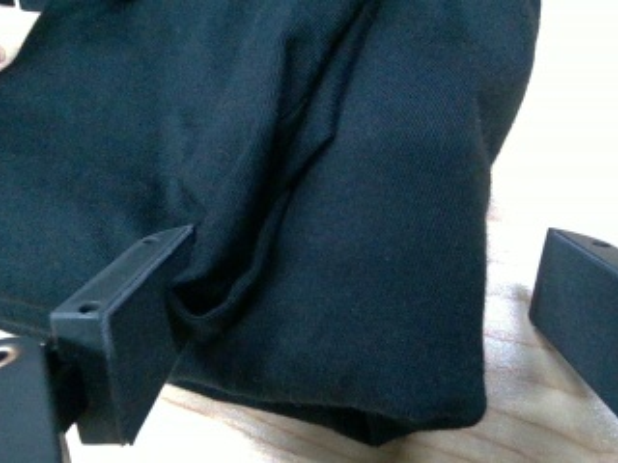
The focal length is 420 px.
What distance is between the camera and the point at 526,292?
0.100 metres

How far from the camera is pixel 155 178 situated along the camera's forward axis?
10.1 centimetres

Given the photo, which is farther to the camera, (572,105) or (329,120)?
(572,105)

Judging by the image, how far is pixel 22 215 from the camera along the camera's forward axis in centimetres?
9.6

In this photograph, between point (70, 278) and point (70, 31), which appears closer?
point (70, 278)

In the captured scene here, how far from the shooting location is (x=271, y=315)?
76 millimetres

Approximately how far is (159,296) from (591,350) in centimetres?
7.7

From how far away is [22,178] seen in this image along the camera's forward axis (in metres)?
0.102

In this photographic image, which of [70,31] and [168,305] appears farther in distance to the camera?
[70,31]

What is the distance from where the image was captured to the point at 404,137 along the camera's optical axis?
2.97 inches

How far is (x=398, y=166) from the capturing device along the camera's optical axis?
7.4cm

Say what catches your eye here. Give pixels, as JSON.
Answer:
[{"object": "fabric", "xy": [321, 193]}]

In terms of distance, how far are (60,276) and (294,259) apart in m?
0.051

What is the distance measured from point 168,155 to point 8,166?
0.040 meters

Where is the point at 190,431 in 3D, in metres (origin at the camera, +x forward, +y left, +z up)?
(0.106, 0.030, -0.050)

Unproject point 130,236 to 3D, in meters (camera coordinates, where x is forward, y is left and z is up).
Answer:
(0.092, 0.039, -0.001)

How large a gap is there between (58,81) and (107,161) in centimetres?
4.2

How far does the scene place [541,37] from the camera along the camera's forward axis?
0.450 ft
